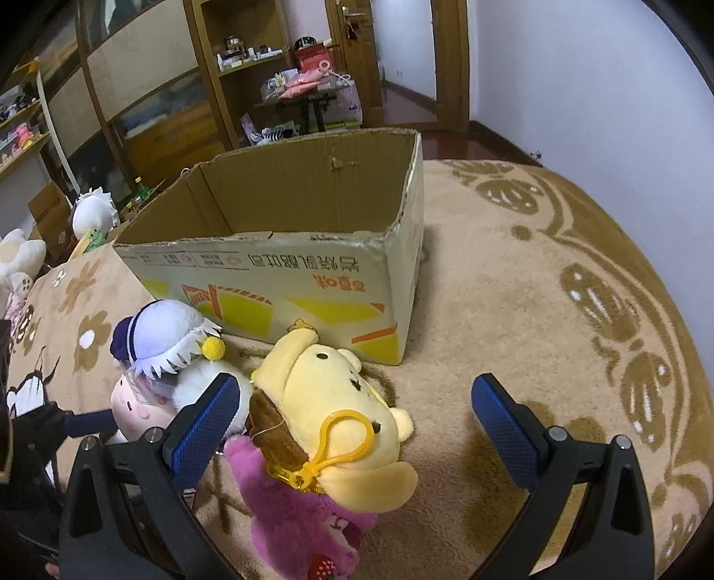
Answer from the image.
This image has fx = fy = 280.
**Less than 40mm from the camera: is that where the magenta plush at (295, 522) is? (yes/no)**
No

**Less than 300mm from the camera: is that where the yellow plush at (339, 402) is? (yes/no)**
Yes

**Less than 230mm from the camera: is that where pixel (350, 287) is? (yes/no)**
Yes

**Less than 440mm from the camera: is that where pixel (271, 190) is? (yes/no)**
Yes

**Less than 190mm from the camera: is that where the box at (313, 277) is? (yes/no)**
Yes

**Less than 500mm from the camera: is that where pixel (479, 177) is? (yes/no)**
Yes

